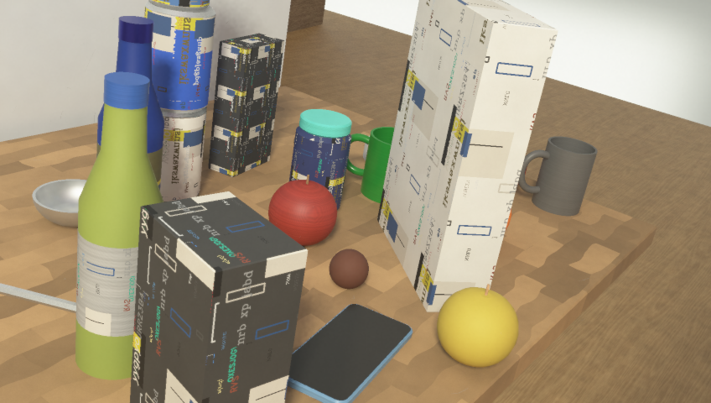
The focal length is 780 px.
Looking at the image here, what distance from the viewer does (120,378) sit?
60.4 centimetres

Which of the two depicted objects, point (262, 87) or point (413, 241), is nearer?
point (413, 241)

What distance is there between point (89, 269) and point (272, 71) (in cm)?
48.7

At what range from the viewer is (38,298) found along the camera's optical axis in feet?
2.212

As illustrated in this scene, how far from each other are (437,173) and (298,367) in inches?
9.39

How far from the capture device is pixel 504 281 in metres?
0.854

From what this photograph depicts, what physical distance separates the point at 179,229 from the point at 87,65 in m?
0.667

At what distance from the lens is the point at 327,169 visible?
89.9cm

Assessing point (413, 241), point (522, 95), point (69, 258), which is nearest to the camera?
point (522, 95)

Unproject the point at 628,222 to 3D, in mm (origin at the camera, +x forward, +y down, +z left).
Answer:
(1072, 28, -374)

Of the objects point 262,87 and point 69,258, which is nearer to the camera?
point 69,258

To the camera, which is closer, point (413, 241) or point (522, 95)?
point (522, 95)

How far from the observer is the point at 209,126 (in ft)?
3.770

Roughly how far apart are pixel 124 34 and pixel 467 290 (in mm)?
375

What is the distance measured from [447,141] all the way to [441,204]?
0.197 ft

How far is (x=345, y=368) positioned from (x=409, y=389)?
0.056 m

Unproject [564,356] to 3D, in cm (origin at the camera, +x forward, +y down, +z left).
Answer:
(218.8, 43.2, -58.5)

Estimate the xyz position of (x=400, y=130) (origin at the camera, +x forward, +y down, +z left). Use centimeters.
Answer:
(87.7, -7.9, -5.0)

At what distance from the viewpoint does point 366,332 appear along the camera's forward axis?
0.704 meters

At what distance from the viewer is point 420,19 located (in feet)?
2.729

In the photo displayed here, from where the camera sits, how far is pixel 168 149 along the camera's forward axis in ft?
2.827

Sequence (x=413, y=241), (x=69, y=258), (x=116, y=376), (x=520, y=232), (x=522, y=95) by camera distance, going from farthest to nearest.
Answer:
(x=520, y=232), (x=413, y=241), (x=69, y=258), (x=522, y=95), (x=116, y=376)

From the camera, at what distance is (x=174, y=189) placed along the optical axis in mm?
884
